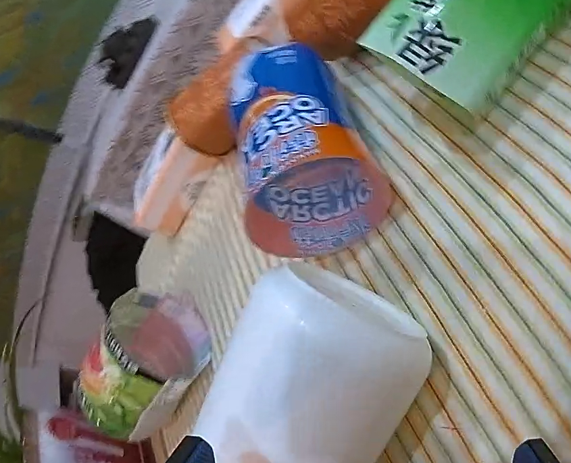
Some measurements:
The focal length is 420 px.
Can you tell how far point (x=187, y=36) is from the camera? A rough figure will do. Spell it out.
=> ninety-one centimetres
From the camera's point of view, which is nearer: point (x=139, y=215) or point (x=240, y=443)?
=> point (x=240, y=443)
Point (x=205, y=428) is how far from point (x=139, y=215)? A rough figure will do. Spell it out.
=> twenty-eight centimetres
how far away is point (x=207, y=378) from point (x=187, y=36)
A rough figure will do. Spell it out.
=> eighty-seven centimetres
